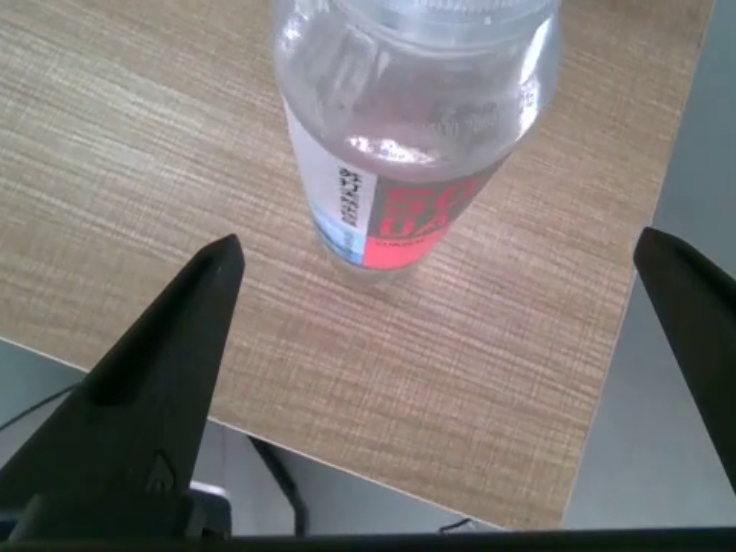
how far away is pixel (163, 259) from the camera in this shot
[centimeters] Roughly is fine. 24 cm.
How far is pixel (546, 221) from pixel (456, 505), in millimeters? 148 mm.
